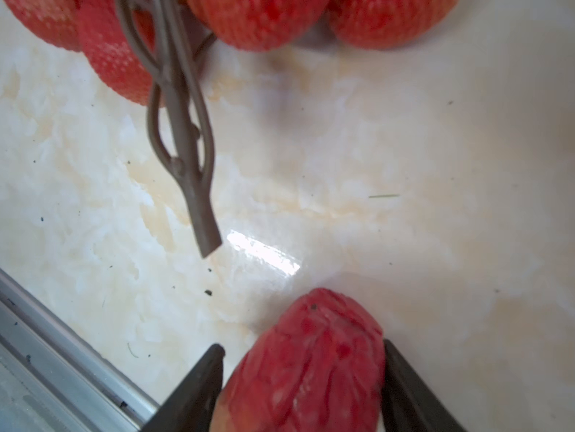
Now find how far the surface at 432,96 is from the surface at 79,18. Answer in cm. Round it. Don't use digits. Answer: thirteen centimetres
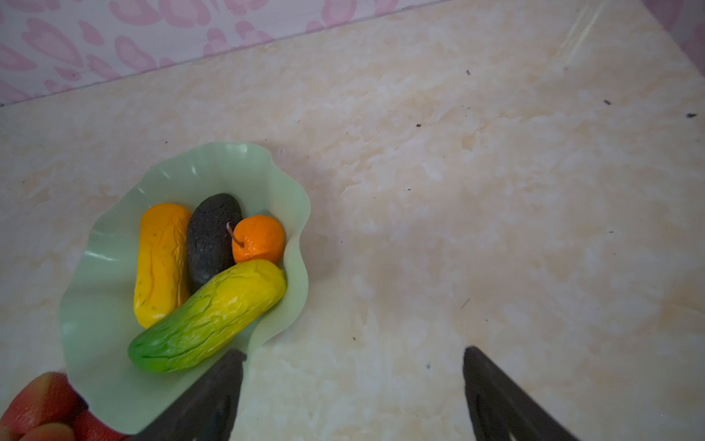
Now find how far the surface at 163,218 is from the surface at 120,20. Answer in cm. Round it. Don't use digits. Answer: thirty-nine centimetres
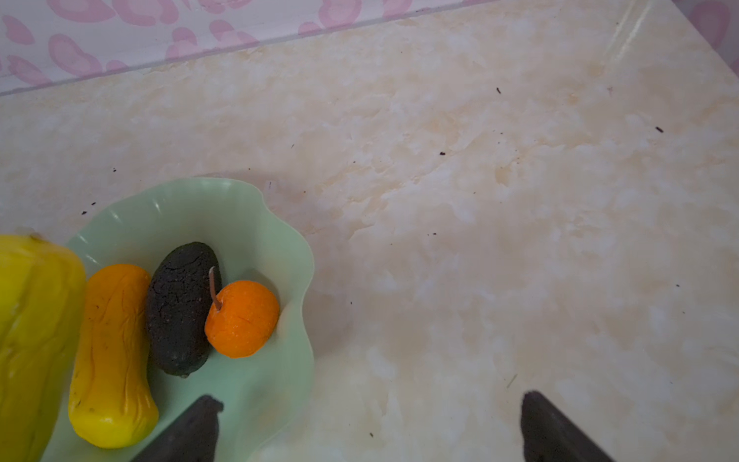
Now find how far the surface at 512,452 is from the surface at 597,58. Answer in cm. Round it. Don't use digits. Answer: thirty-six centimetres
